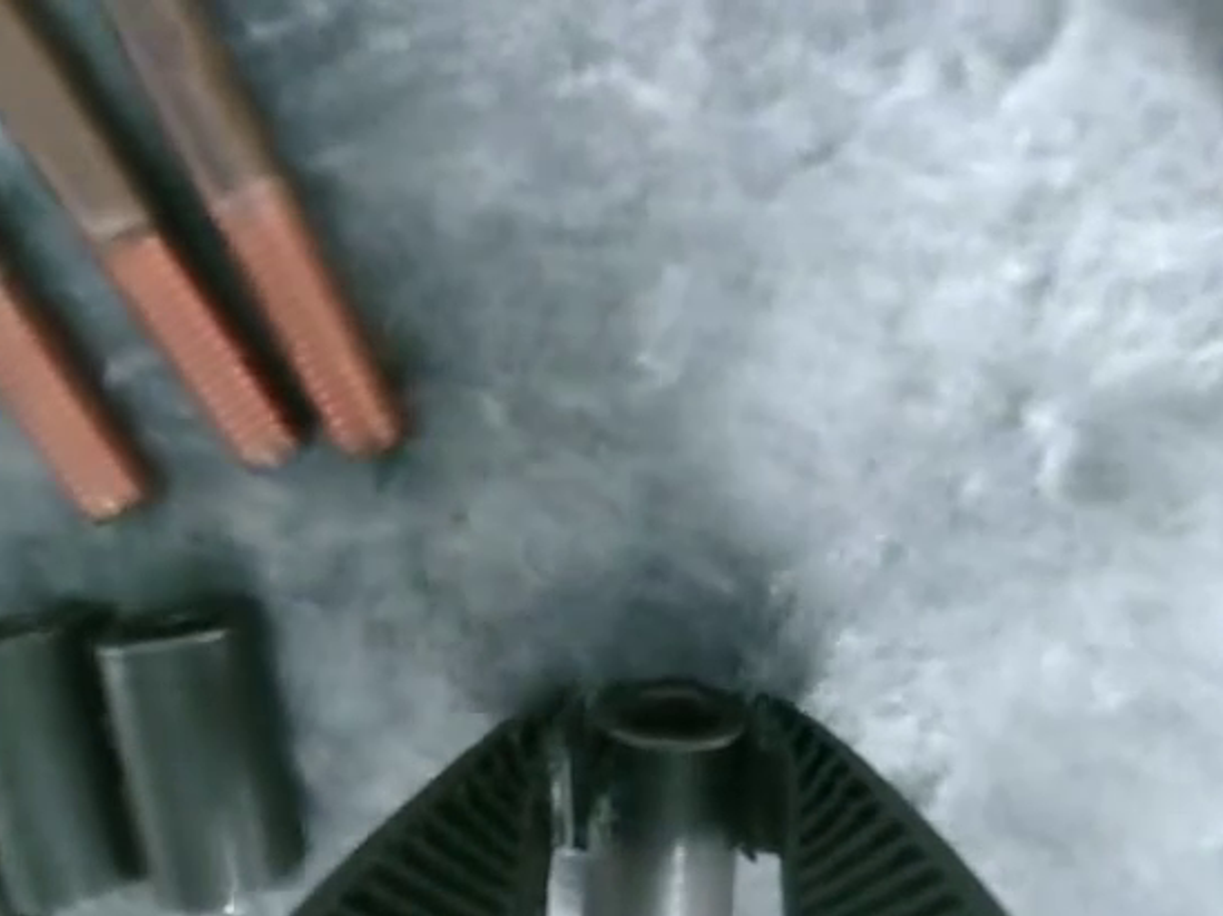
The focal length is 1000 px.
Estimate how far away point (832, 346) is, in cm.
11.5
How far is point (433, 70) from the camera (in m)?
0.111
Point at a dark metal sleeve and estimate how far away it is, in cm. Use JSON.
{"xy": [194, 712], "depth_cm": 12.1}
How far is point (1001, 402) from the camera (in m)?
0.114
